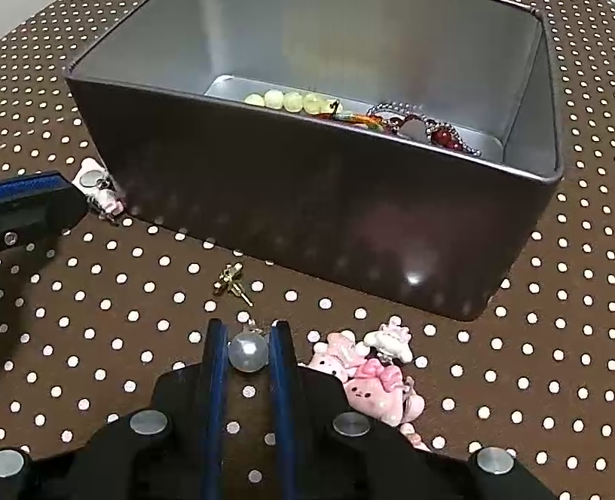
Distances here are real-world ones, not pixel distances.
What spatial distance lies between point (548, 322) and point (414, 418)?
2.32 inches

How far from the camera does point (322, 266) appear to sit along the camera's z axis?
0.493 ft

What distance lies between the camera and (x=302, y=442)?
0.257 ft

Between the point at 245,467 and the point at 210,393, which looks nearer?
the point at 210,393

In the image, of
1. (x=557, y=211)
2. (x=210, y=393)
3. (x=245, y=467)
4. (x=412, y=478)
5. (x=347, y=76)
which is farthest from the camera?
(x=347, y=76)

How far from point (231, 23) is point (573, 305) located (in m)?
0.181

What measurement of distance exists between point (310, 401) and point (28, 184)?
5.23 inches

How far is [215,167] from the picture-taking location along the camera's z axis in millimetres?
127

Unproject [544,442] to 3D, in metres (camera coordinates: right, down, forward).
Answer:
(0.075, 0.060, 0.123)

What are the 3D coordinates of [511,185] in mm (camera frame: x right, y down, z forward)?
(45, -14, 96)

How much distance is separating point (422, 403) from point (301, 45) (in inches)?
5.89

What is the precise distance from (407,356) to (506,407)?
3.8 centimetres

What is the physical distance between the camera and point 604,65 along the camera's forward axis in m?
0.233

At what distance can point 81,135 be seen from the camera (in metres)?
0.199

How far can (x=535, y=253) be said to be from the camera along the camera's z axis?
0.527 feet

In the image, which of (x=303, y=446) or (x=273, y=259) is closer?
(x=303, y=446)

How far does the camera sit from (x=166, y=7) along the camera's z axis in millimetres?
155

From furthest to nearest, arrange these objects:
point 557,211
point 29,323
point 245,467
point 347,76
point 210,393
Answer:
point 347,76
point 557,211
point 29,323
point 245,467
point 210,393

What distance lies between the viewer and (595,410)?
12.7 centimetres

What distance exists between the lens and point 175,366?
5.47 inches

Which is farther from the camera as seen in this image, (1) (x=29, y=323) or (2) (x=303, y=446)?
(1) (x=29, y=323)

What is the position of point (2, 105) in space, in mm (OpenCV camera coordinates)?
(-174, -82, 218)

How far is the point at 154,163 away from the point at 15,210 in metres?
0.056
